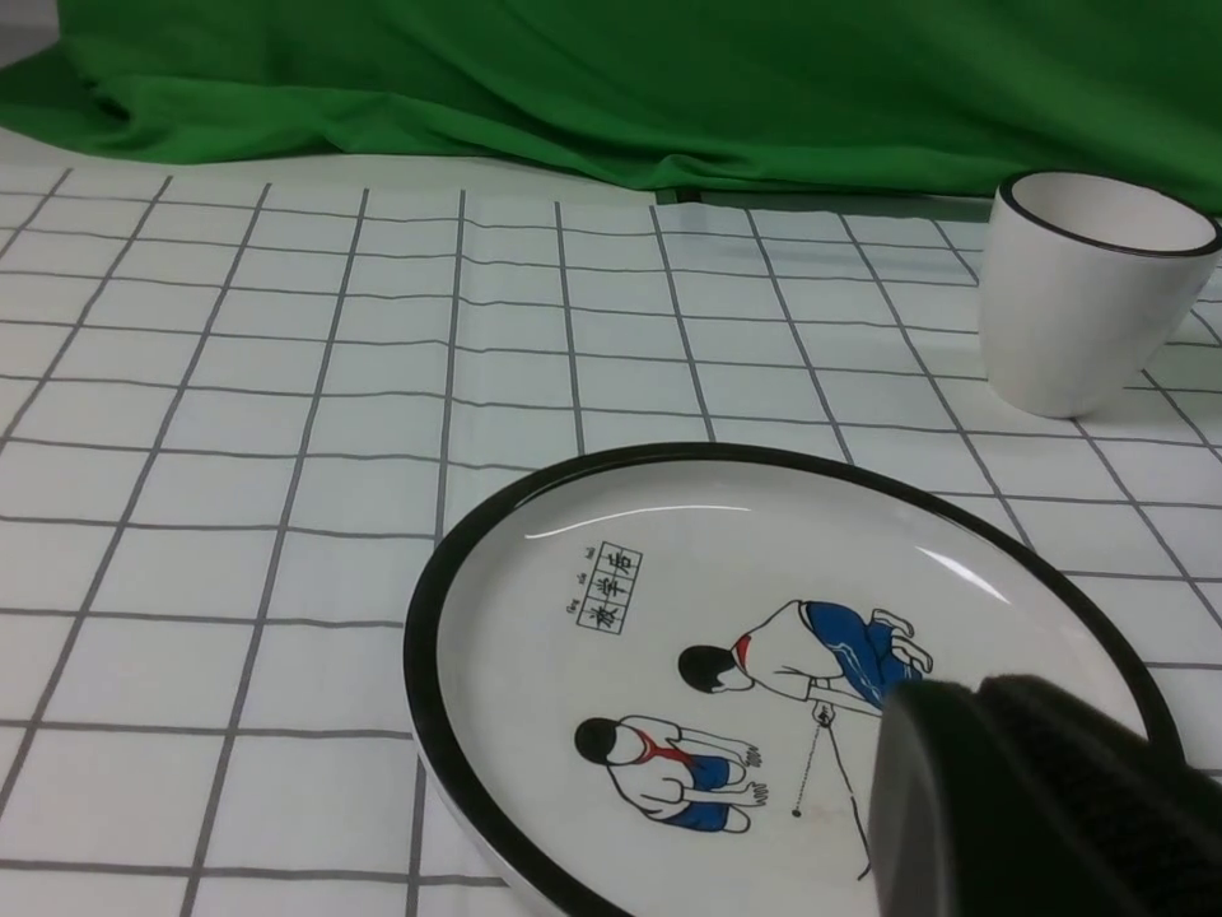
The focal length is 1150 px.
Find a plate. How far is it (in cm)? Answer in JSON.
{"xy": [686, 600], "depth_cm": 32.4}
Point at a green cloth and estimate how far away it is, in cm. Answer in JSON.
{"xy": [686, 93], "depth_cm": 60.0}
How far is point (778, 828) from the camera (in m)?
0.26
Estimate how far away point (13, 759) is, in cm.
27.0
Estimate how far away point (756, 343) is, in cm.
46.9
